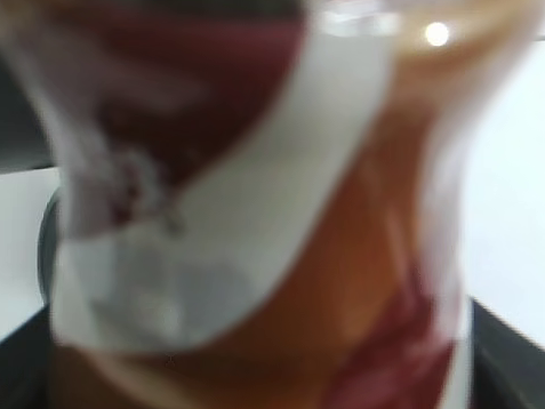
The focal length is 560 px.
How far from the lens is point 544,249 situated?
0.280 m

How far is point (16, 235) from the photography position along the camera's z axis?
0.742ft

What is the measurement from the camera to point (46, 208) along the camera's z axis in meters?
0.241

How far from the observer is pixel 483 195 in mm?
288

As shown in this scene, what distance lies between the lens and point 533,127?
0.974 feet

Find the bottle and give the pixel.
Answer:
[264,191]

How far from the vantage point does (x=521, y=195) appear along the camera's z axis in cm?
28.5

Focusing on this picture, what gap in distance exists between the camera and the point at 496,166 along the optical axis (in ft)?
0.957
